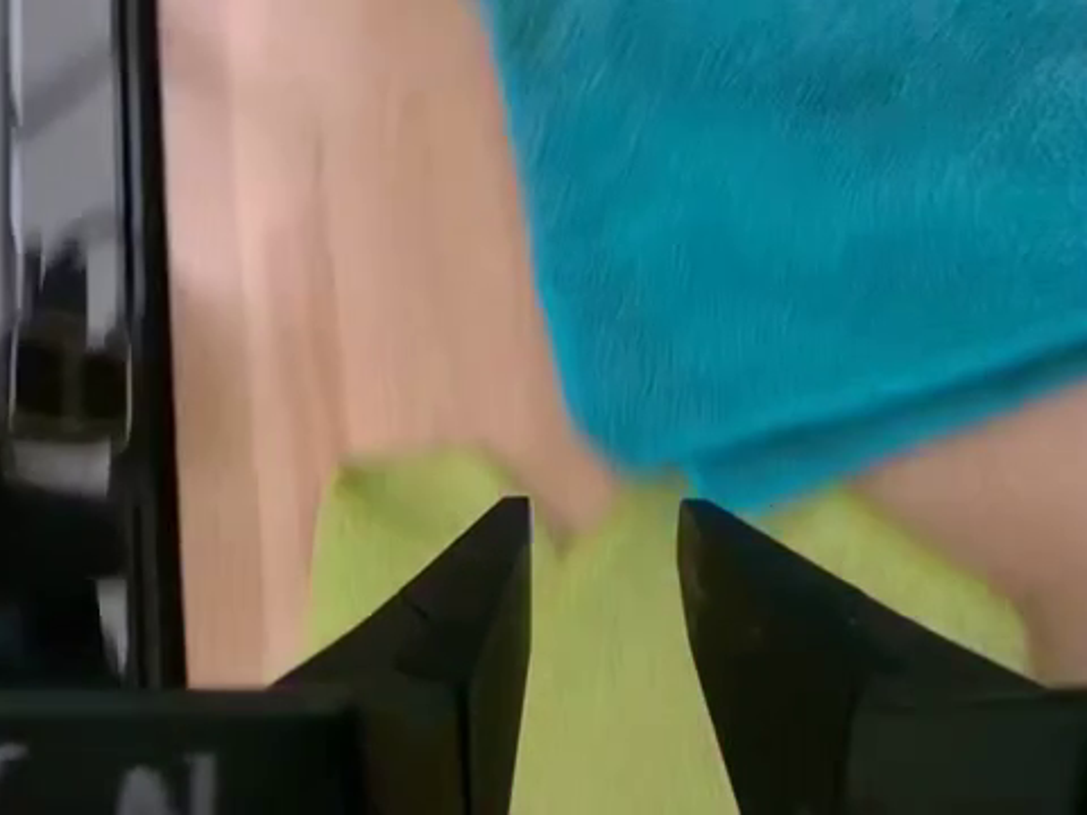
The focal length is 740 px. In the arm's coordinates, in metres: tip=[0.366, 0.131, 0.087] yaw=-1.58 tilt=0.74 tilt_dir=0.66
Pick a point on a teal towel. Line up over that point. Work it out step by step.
Teal towel: pixel (893, 204)
Going straight down, the gripper lands at: (767, 545)
Gap right in the image ≈ 0.036 m
Gap up in the image ≈ 0.083 m
Image right, in the arm's axes = (cos(yaw), sin(yaw)) = (cos(-1.58), sin(-1.58)) = (-0.009, -1.000)
Image up, in the arm's axes = (-sin(yaw), cos(yaw)) = (1.000, -0.009)
Move = gap right * image right + gap up * image up = 0.036 * (-0.009, -1.000) + 0.083 * (1.000, -0.009) = (0.083, -0.037) m
Goal = tip + move = (0.366, 0.131) + (0.083, -0.037) = (0.449, 0.094) m
Length of the move = sqrt(0.083^2 + (-0.037)^2) = 0.091 m
Lined up to begin with (within 0.02 m)? 0.091 >= 0.02, so no
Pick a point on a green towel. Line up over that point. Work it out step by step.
Green towel: pixel (621, 748)
Going straight down, the gripper lands at: (767, 545)
Gap right in the image ≈ -0.036 m
Gap up in the image ≈ -0.050 m
Image right, in the arm's axes = (cos(yaw), sin(yaw)) = (cos(-1.58), sin(-1.58)) = (-0.009, -1.000)
Image up, in the arm's axes = (-sin(yaw), cos(yaw)) = (1.000, -0.009)
Move = gap right * image right + gap up * image up = -0.036 * (-0.009, -1.000) + (-0.050) * (1.000, -0.009) = (-0.050, 0.036) m
Goal = tip + move = (0.366, 0.131) + (-0.050, 0.036) = (0.316, 0.167) m
Length of the move = sqrt((-0.050)^2 + 0.036^2) = 0.062 m
Lined up to begin with (within 0.02 m)? 0.062 >= 0.02, so no
